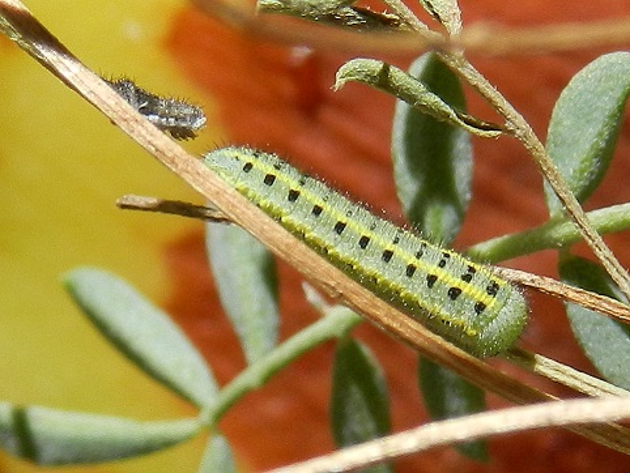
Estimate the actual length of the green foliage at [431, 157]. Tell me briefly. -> About 0.4 in.
